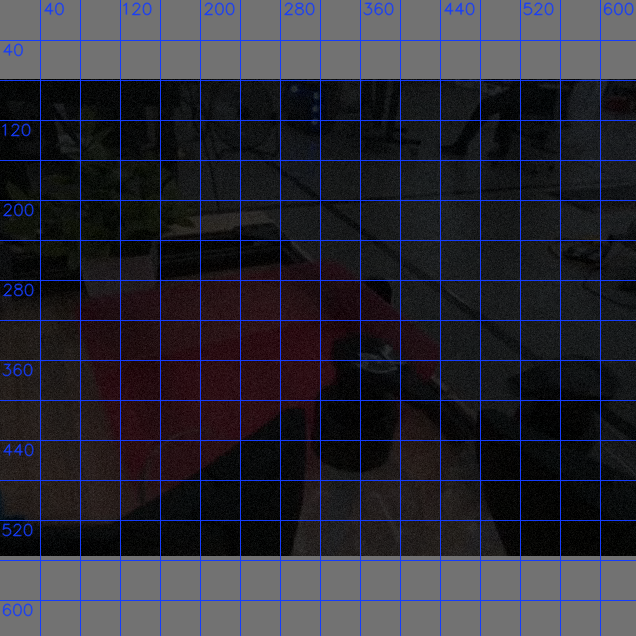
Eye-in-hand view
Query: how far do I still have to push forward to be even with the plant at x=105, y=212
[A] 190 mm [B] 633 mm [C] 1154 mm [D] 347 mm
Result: [D]
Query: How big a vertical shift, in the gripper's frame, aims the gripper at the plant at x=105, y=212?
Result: up: 17 mm
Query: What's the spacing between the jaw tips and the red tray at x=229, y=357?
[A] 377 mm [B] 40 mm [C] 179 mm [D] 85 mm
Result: [A]
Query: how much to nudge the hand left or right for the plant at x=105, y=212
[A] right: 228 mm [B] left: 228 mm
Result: [B]
